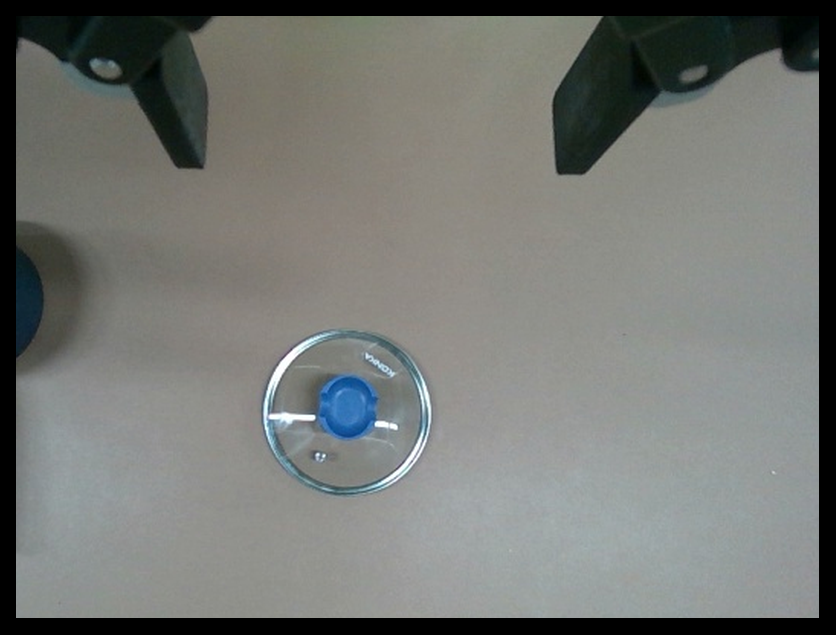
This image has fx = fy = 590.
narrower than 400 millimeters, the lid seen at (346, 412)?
Yep.
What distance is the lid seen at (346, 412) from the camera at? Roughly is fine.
The camera is 567 millimeters from the lid seen at (346, 412).
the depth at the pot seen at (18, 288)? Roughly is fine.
Somewhere near 593 millimeters.
